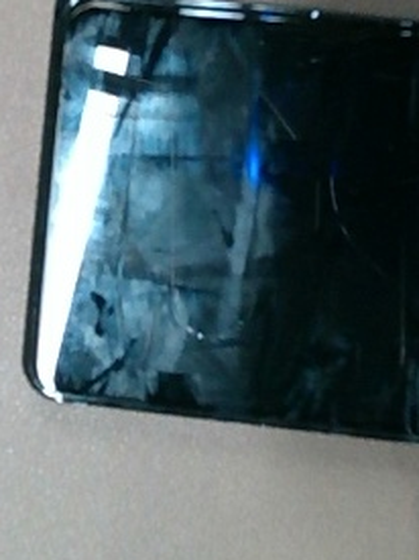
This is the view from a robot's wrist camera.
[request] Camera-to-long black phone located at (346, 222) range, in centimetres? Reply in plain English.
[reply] Looks like 13.7 cm.
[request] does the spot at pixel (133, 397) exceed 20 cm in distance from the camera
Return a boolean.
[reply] false
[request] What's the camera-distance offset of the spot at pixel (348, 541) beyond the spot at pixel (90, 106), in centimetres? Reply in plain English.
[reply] Looks like 2.3 cm.
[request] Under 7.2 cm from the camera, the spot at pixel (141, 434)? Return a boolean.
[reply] false
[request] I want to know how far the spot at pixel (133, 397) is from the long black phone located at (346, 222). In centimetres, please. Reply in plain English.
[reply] approx 4.9 cm
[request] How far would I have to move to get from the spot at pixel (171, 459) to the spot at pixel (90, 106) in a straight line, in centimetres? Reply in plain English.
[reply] I get 6.8 cm.
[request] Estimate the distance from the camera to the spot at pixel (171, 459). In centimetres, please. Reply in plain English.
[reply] Estimated at 15.4 cm.
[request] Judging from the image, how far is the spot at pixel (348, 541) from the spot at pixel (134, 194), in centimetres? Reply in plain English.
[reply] Approximately 7.8 cm.
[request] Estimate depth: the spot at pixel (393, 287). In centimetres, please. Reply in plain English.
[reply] Depth: 13.9 cm.
